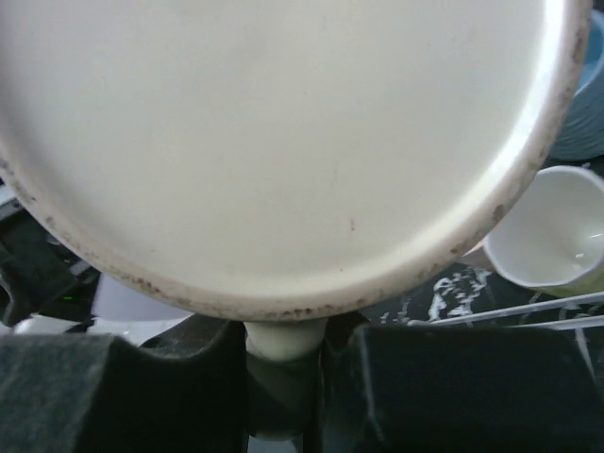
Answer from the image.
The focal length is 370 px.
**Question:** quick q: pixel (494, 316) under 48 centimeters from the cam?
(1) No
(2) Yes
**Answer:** (2) Yes

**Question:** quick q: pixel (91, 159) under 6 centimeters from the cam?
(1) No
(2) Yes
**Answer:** (1) No

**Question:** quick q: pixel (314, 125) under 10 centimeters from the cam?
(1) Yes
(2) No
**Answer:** (1) Yes

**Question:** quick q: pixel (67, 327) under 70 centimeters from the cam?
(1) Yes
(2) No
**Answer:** (1) Yes

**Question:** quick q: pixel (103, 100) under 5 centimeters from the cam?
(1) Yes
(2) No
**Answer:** (2) No

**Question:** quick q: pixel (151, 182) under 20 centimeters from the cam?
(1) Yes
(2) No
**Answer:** (1) Yes

